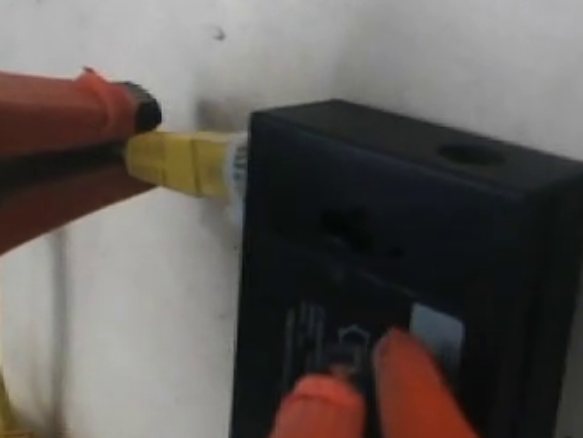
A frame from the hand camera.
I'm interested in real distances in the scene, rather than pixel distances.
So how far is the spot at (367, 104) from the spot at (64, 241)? Around 127 mm
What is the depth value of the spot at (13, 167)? Around 165 mm
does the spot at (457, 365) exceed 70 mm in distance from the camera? Yes
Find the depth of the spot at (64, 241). Around 258 mm
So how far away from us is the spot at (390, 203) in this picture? Around 123 mm
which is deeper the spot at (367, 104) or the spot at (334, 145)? The spot at (367, 104)
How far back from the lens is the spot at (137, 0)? Around 211 mm
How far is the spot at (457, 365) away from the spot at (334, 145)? Around 37 mm
